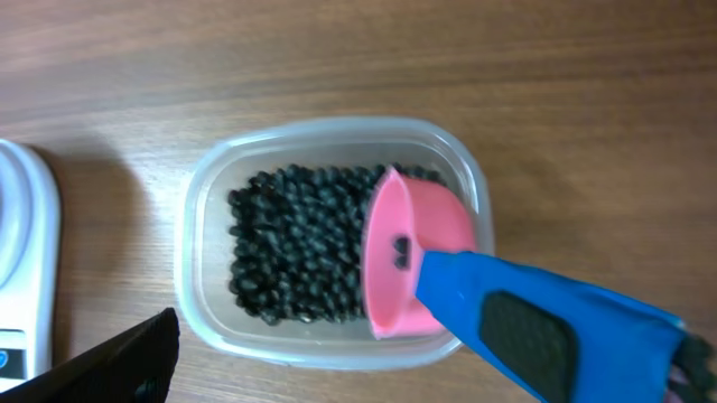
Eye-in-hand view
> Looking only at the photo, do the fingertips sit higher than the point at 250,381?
yes
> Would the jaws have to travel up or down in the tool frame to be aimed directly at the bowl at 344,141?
up
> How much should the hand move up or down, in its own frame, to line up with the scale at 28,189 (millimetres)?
40 mm down
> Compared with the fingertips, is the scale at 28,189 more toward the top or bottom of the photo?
top
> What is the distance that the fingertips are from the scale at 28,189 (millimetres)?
328 mm
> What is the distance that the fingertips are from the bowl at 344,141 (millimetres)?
114 mm
